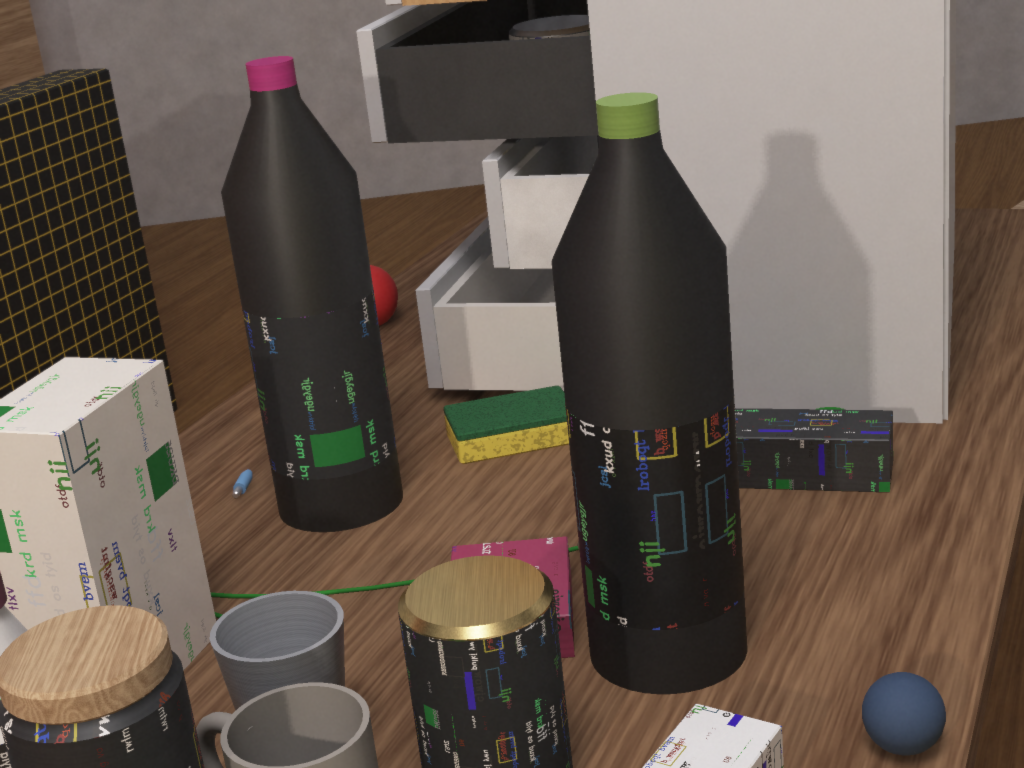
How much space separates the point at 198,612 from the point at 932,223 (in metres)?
0.549

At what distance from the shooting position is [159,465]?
2.787 feet

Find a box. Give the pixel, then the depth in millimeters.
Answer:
[100, 500], 797 millimeters

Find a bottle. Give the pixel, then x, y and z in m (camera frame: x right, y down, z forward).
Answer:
(309, 312), at (-0.129, -0.046, 0.968)

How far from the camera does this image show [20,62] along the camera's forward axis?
11.985 feet

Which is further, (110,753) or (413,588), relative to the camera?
(413,588)

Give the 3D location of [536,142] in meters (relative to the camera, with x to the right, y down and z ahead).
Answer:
(0.020, -0.195, 1.220)

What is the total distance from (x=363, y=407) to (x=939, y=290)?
1.329 feet

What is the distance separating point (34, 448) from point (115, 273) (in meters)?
2.120

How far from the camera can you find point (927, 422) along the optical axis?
108.8 centimetres

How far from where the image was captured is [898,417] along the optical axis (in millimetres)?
1093

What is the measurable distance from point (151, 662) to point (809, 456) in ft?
1.719

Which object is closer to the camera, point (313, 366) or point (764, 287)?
point (313, 366)

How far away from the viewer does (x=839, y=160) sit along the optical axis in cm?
103.2

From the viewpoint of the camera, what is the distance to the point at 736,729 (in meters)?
0.703

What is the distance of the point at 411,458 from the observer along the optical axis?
1.124 m

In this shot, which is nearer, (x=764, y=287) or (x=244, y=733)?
(x=244, y=733)

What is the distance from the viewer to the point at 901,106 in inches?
39.64

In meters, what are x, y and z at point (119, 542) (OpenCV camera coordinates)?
(-0.211, 0.085, 0.815)
